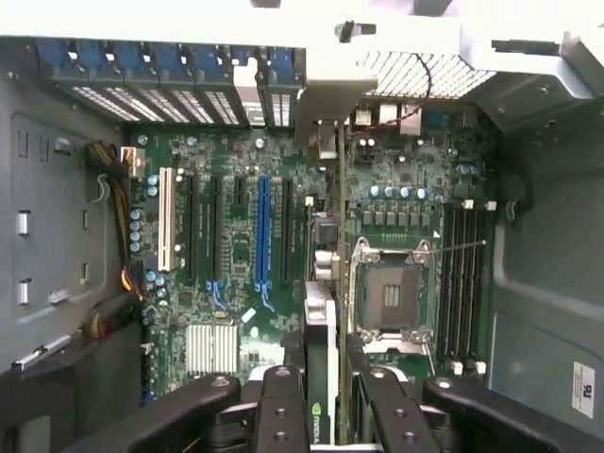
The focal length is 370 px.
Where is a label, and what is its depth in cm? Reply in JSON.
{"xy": [583, 375], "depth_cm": 22.7}
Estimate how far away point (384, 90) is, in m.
0.268
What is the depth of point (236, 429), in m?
0.095
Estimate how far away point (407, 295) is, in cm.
35.9
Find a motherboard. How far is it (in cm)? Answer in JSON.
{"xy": [233, 216], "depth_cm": 35.1}
